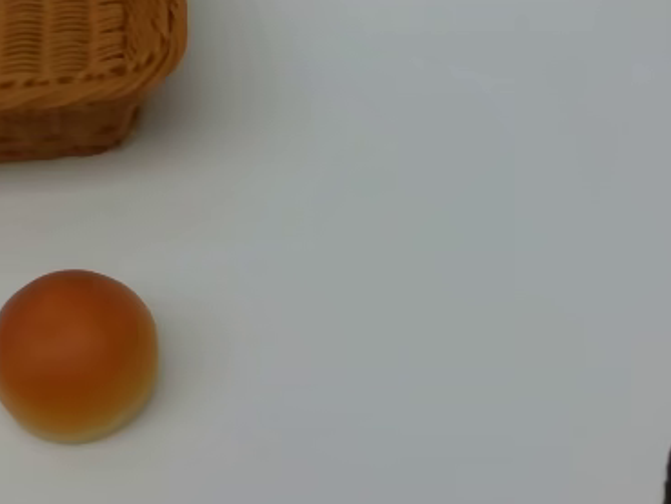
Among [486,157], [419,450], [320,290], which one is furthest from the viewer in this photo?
[486,157]

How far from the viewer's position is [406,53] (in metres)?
0.61

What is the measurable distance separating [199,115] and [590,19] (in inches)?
9.06

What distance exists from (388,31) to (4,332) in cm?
29.8

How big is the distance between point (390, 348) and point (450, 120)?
15.1cm

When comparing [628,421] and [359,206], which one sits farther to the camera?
[359,206]

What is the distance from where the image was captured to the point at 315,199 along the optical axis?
0.53 metres

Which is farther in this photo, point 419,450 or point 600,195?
point 600,195

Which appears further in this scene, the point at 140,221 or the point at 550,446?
the point at 140,221

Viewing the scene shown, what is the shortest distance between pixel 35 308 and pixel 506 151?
253 mm

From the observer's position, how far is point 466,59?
0.60 meters

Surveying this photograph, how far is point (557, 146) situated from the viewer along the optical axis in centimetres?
55.7

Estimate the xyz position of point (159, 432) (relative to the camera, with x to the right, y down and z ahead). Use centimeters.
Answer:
(-7.1, 7.3, 44.1)

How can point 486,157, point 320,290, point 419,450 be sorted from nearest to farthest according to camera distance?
point 419,450 < point 320,290 < point 486,157

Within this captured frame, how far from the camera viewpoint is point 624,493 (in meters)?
0.43

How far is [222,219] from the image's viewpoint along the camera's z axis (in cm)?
52.1

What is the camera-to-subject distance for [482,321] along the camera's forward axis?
1.580 feet

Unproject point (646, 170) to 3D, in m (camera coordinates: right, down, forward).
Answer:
(0.151, -0.040, 0.546)

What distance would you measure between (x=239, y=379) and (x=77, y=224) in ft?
0.40

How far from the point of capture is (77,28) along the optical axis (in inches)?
23.73

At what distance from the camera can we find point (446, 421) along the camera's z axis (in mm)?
447

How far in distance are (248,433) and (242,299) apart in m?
0.07

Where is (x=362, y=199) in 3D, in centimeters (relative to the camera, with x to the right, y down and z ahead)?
(1.3, -2.6, 53.1)
